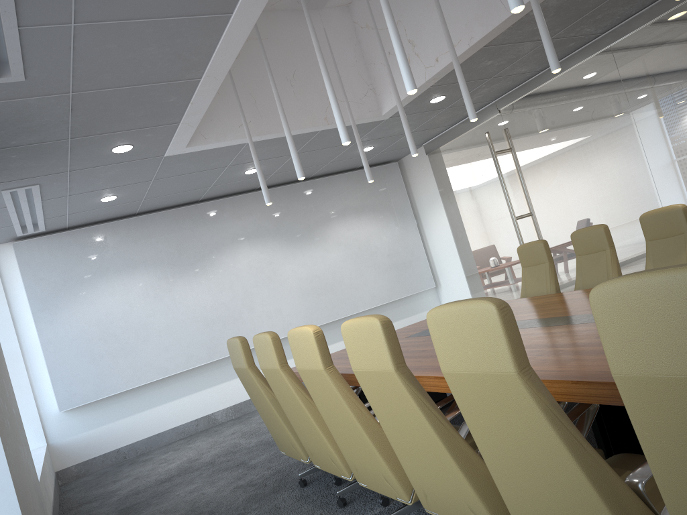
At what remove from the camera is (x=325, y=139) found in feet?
26.6

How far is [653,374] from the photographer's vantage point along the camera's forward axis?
1.48m

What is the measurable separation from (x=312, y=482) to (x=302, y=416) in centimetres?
129

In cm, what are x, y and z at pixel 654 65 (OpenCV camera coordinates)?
(348, -215, 666)

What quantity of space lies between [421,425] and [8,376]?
14.7ft

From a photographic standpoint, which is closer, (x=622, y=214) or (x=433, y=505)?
(x=433, y=505)

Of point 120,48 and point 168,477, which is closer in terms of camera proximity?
point 120,48

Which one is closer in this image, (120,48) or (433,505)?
(433,505)

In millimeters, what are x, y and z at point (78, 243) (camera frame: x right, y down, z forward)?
(-3878, -201, 8695)

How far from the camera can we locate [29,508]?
170 inches

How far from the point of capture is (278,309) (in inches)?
387

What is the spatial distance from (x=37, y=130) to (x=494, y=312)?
437 cm

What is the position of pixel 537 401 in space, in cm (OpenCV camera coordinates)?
(63, 47, 194)

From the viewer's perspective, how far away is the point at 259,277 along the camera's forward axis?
9781 mm

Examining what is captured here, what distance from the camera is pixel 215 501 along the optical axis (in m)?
5.42

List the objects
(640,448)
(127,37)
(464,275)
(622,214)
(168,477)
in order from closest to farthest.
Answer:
(640,448)
(127,37)
(168,477)
(622,214)
(464,275)

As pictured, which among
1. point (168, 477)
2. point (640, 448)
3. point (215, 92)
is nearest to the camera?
point (640, 448)

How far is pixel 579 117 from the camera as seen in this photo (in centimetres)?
768

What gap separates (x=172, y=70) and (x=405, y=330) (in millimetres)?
3467

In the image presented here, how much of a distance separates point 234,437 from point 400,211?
521 centimetres

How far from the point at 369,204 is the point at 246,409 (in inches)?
165

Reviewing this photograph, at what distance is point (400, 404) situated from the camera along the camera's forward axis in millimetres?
2766

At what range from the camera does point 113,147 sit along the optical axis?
5859mm
